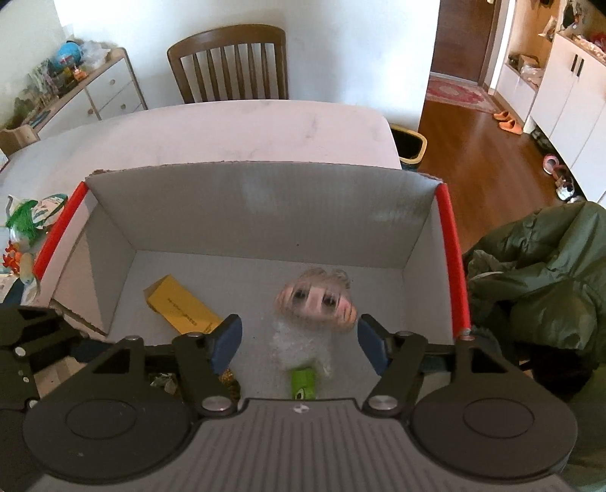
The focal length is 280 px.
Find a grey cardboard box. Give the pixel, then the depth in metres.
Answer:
(242, 216), 0.209 metres

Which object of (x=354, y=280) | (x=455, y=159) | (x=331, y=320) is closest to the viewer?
(x=331, y=320)

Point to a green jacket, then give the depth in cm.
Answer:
(538,273), 35.8 cm

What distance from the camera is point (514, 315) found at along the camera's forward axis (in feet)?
1.343

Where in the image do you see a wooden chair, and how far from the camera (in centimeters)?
[229,63], 86.7 centimeters

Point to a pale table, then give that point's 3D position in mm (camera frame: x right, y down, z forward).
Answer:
(227,133), at (-104, -172, 373)

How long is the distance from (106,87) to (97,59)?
0.581 feet

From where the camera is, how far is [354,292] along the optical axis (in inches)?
9.12

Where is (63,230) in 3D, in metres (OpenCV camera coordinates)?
(-0.188, -0.018, 0.166)

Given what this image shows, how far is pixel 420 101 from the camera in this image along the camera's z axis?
99.6 cm

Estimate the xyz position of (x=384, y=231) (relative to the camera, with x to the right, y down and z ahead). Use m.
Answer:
(0.061, -0.015, 0.199)

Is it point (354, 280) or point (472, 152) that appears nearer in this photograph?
point (354, 280)

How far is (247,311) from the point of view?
0.754 feet

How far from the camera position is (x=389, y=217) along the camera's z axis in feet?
0.611

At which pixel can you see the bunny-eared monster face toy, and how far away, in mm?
[316, 299], 144 mm

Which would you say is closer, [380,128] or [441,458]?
[441,458]

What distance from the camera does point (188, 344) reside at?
8.6 cm

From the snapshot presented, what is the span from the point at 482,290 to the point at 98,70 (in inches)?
58.39

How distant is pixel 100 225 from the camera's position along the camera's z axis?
211 mm

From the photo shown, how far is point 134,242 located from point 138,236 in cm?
1.8

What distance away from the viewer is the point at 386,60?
0.872 meters

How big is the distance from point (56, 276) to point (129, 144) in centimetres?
32.9
